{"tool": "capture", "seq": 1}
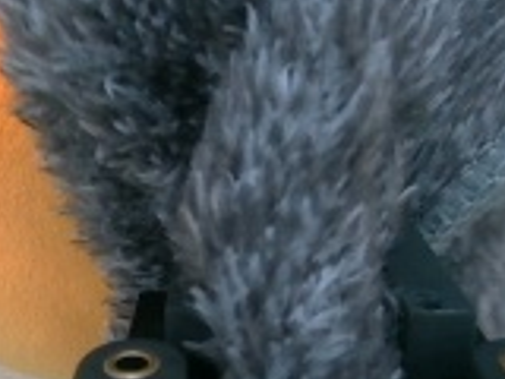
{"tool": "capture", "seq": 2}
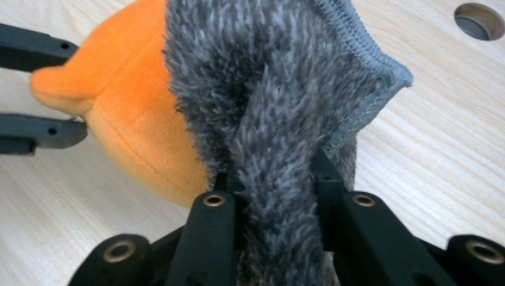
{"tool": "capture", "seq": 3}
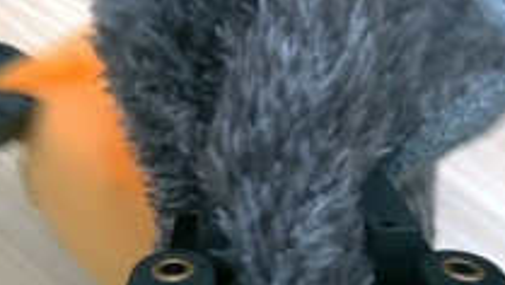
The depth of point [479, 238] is 259 mm.
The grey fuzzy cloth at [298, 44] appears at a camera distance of 77 mm.
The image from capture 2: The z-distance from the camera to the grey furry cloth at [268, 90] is 72 mm.
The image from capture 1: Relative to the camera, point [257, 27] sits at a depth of 77 mm.
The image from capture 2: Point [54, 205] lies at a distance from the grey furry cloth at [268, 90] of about 189 mm.
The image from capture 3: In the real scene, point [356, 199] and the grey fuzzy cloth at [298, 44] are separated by 25 mm, point to point.
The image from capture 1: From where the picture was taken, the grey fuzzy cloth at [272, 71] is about 76 mm away.
